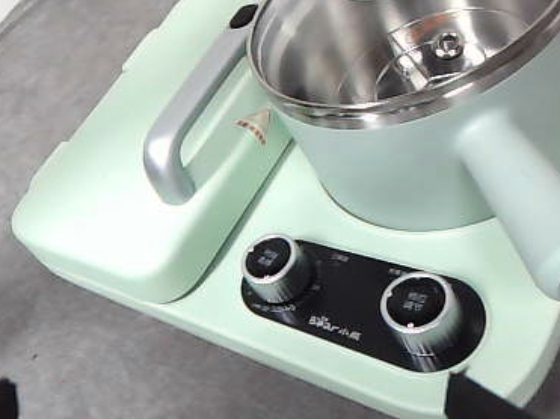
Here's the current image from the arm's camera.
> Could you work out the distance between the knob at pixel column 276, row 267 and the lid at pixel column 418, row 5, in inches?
5.6
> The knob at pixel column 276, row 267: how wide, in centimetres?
3.1
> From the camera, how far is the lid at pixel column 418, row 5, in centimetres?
31.1
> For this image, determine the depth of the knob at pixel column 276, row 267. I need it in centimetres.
35.1
